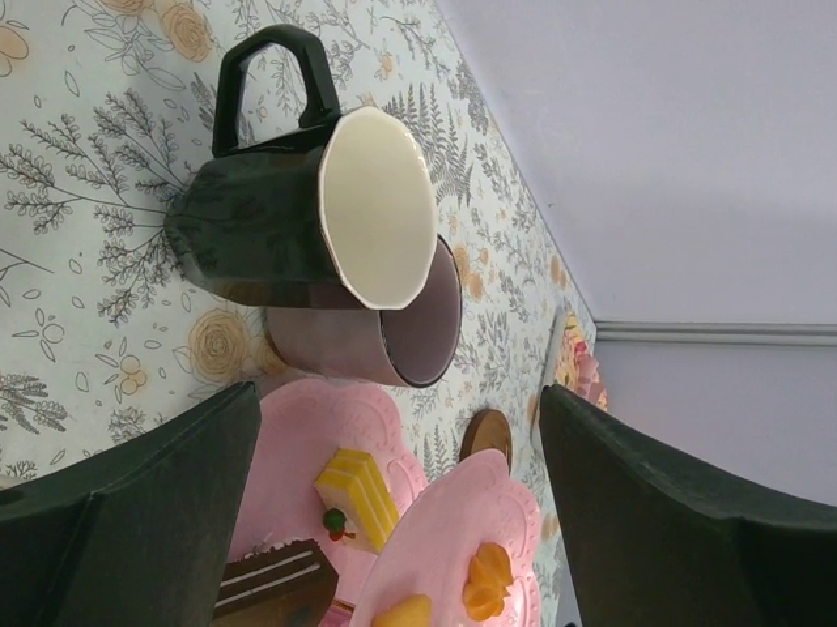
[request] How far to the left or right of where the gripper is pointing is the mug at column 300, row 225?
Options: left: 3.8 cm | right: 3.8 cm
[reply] left: 3.8 cm
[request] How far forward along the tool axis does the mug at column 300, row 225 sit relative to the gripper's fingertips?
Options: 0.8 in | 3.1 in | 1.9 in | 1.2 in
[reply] 3.1 in
